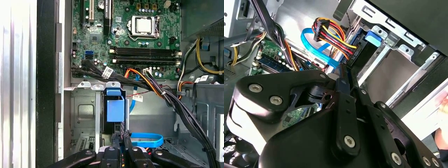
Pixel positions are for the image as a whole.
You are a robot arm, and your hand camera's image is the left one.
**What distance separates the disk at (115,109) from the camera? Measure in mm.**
approx. 166 millimeters

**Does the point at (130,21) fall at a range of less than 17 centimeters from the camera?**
no

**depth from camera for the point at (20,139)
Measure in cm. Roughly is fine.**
approx. 31 centimeters

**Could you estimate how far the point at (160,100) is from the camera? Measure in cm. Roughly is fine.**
approx. 34 centimeters

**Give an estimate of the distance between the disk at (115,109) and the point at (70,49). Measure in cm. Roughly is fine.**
approx. 18 centimeters

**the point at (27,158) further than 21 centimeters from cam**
yes

